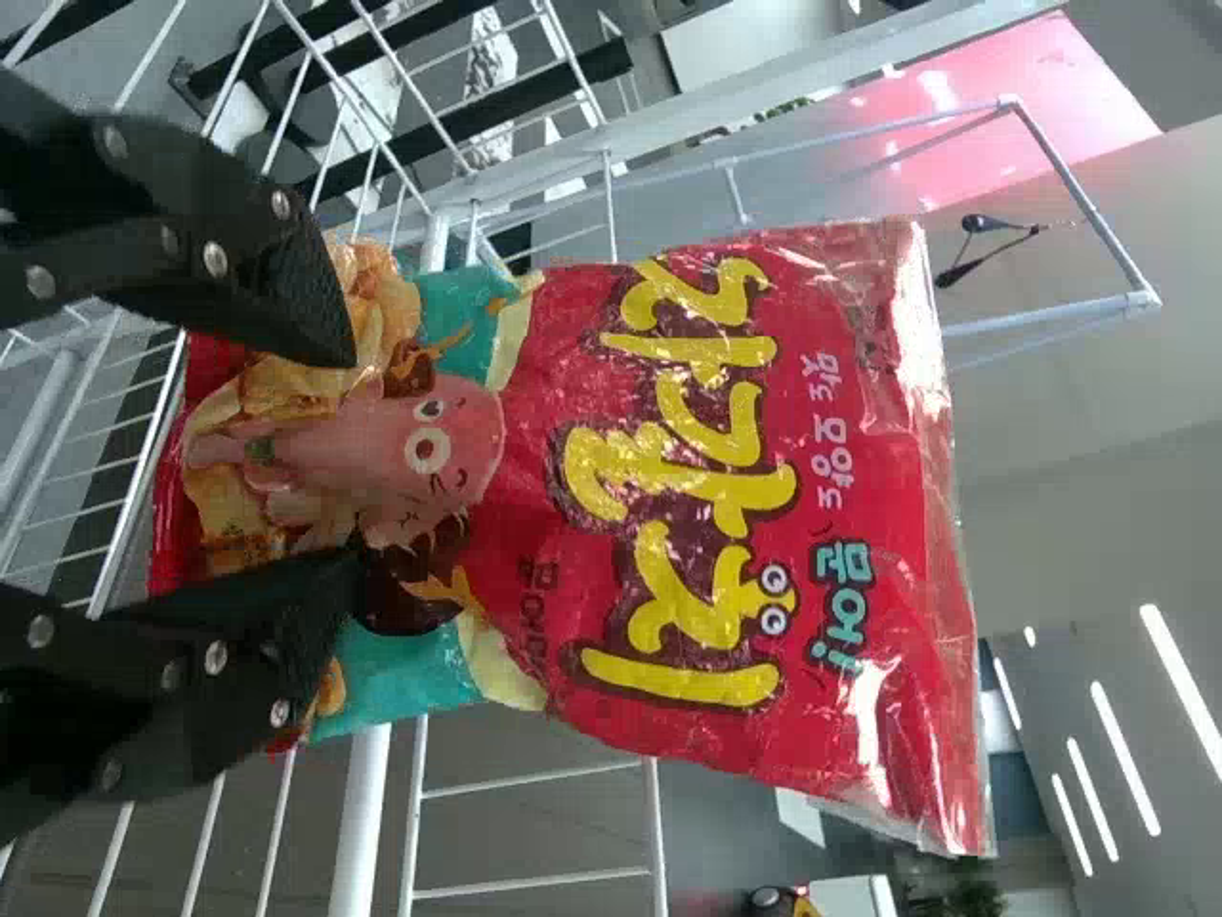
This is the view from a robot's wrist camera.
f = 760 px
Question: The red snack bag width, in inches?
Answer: The red snack bag: about 4.8 inches.

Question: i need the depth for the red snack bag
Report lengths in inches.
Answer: 6.5 inches or so.

